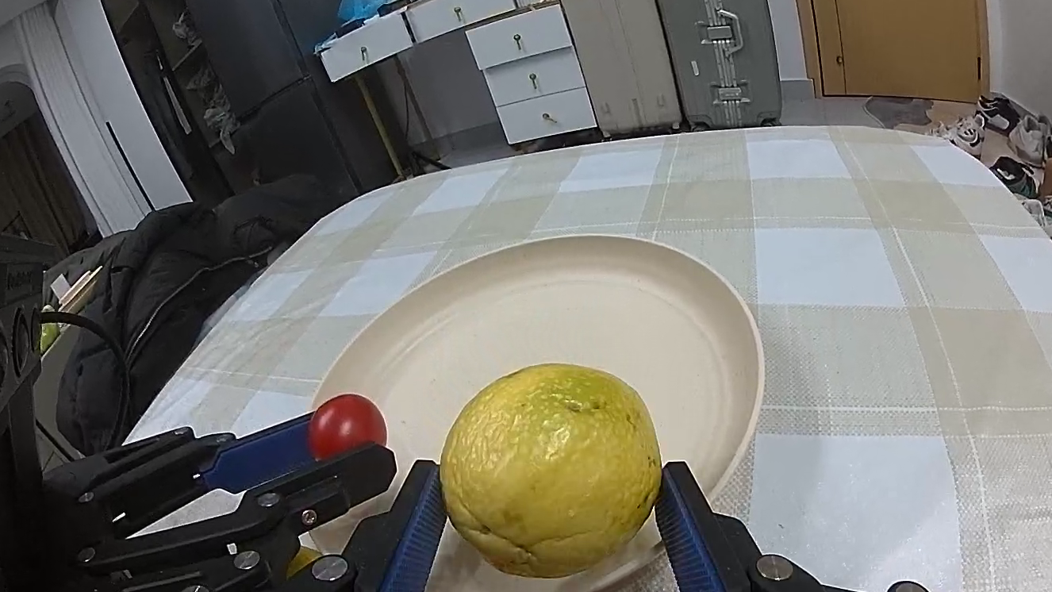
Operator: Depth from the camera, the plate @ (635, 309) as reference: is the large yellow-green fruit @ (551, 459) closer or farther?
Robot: Closer.
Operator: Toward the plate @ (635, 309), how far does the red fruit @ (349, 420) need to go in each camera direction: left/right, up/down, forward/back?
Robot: 124 mm to the right, 49 mm up and 60 mm forward.
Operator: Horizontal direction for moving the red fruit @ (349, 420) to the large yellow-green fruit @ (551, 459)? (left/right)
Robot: Right.
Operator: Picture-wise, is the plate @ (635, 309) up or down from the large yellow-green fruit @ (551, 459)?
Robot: Up.
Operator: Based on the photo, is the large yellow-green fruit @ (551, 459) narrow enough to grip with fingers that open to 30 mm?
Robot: Nope.
